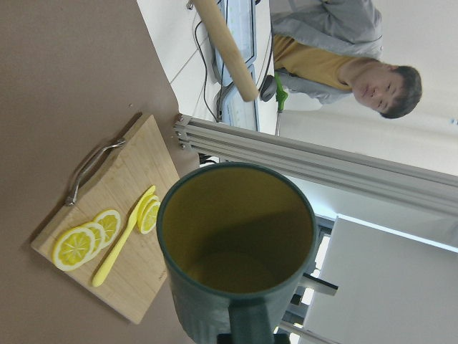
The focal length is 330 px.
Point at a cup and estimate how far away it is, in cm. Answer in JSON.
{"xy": [237, 227], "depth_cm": 20.2}
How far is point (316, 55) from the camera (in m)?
1.480
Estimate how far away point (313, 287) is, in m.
1.135
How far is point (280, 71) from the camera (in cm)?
162.4
